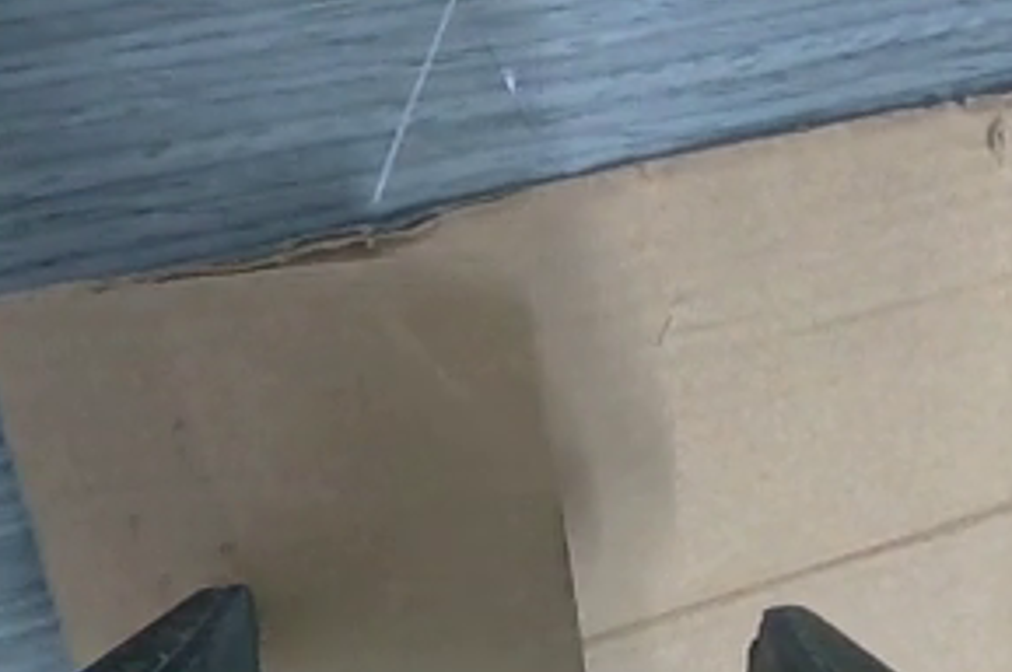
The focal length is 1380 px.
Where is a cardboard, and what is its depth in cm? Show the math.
Pixel: (316, 435)
Opposite edges: (35, 535), (555, 482)
Apparent size = √((555 - 35)² + (535 - 482)²) = 523 px
Actual size ≈ 6.0 cm
Depth = focal length × actual size / apparent size = 1380 × 6.0 / 523 = 15.8 cm
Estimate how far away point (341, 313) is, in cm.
15.1
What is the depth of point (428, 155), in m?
0.155
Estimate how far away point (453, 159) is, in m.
0.156
